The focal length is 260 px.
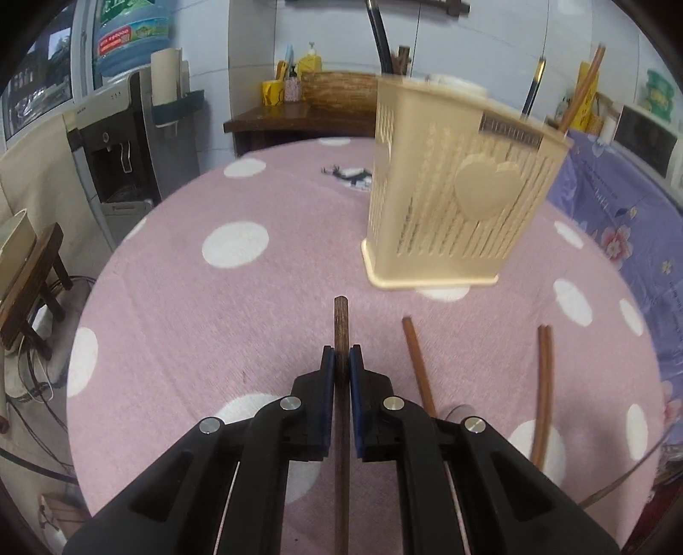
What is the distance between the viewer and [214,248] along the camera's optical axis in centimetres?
23.4

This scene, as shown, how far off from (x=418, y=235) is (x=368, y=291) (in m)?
0.061

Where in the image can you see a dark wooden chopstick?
(340, 315)

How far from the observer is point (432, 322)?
193 millimetres

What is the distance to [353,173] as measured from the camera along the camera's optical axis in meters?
0.357

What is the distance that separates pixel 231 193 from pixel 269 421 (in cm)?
31.4

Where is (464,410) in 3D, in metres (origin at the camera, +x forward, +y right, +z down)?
(0.145, 0.080, 0.082)

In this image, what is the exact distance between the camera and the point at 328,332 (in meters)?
0.182

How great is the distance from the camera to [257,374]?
0.512ft

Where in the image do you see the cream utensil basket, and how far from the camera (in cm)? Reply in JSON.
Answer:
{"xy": [461, 204], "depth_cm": 15.4}

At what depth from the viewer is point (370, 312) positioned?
19.6 cm

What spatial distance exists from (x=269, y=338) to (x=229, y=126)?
762 mm

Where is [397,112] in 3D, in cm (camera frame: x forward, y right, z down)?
(11.4, 2.9, -9.2)

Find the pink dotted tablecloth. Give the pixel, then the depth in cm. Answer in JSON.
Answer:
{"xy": [214, 307], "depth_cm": 18.8}

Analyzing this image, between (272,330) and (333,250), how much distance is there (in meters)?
0.098

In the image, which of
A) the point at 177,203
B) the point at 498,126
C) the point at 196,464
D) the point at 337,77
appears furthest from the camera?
the point at 337,77

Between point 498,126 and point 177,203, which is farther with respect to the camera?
point 177,203

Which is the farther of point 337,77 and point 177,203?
point 337,77

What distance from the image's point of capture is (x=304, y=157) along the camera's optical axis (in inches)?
15.55

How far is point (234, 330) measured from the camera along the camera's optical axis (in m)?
0.176
